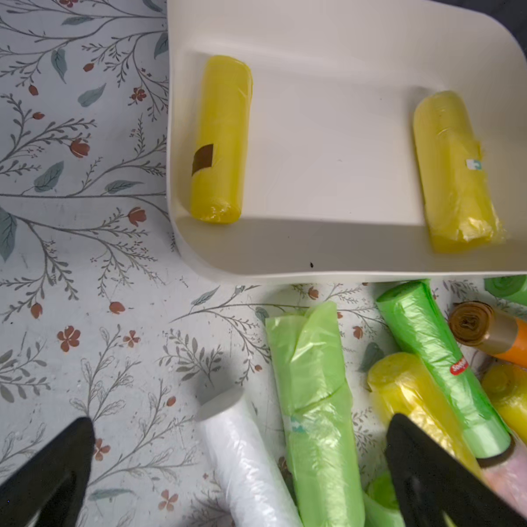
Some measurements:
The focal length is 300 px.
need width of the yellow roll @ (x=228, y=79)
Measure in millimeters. 42 mm.
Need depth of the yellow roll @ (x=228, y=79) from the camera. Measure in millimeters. 249 mm.
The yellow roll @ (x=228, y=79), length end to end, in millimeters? 135 mm.
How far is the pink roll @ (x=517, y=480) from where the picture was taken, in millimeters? 238 mm.
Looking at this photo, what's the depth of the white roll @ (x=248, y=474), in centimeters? 19.4 cm.
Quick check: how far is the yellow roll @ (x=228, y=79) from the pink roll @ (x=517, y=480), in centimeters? 38.9 cm.
